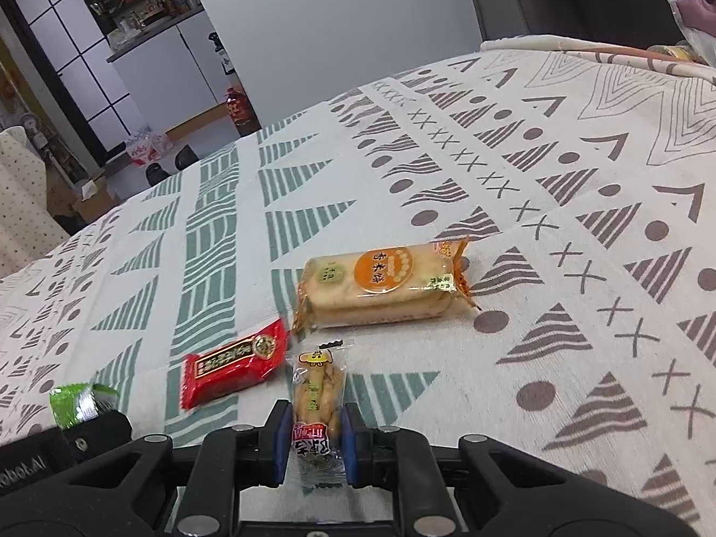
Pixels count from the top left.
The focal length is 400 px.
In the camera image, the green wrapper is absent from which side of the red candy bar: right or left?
right
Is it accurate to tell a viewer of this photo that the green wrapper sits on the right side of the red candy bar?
no
